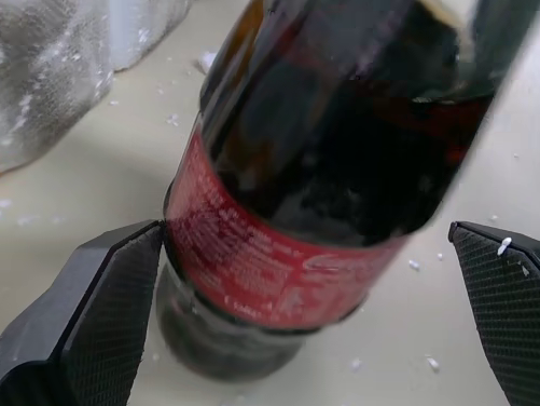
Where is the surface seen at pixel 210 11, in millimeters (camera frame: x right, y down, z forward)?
(-34, -110, 242)

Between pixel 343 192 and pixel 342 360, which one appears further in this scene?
pixel 342 360

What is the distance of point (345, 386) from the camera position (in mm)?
149

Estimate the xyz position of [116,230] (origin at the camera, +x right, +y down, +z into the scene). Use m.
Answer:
(-0.032, 0.006, 0.089)

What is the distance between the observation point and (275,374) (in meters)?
0.146

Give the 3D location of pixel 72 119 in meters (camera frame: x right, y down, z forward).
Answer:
(-0.083, -0.035, 0.178)

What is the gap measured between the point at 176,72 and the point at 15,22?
0.292 feet

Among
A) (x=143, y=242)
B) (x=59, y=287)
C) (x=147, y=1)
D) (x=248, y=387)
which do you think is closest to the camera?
(x=59, y=287)

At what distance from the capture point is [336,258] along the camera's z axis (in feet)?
0.266

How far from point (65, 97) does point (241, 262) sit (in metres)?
0.126

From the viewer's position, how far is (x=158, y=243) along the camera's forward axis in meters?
0.098

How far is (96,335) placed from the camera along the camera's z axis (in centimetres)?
6.6

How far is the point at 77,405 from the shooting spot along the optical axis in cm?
6.1

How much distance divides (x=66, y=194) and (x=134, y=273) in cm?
9.7

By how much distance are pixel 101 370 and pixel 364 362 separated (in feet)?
0.366

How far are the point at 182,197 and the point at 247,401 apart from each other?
0.082m

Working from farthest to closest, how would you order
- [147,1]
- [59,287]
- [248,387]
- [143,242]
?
1. [147,1]
2. [248,387]
3. [143,242]
4. [59,287]

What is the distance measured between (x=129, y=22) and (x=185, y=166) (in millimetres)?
138

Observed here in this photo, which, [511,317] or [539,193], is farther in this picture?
[539,193]

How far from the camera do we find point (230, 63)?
7.7 centimetres

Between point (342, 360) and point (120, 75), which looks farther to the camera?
point (120, 75)

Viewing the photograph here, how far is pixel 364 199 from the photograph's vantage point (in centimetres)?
7.4

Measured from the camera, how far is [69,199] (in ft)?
0.530
